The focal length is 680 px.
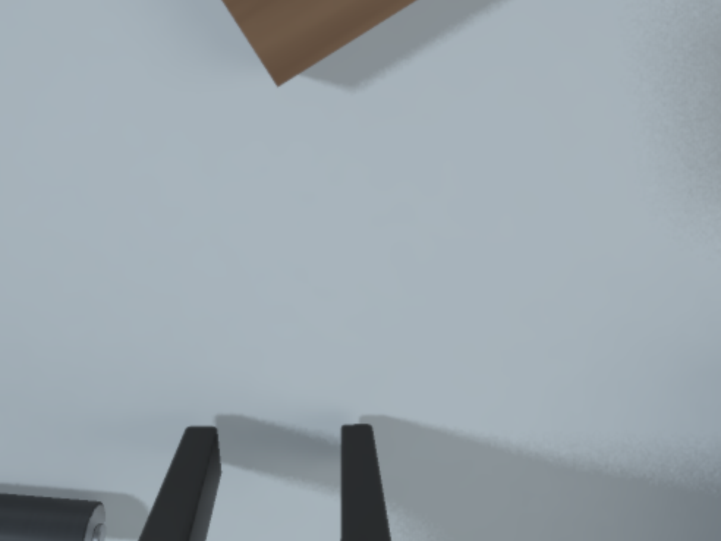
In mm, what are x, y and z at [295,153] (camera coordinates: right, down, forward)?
(-9, -16, 91)

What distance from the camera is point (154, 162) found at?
0.302ft

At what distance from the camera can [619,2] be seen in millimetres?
82

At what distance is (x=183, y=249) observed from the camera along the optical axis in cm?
9.7

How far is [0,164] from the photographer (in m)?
0.092

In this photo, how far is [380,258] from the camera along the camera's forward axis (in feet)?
0.320

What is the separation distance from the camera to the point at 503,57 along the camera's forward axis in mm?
85

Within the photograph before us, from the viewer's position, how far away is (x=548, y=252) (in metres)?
0.097

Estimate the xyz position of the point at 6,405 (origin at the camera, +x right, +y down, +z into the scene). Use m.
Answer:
(-0.056, 0.021, 0.110)

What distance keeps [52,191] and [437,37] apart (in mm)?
56

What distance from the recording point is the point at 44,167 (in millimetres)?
92

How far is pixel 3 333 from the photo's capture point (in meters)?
0.104

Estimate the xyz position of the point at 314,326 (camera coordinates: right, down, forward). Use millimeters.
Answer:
(-7, 8, 103)
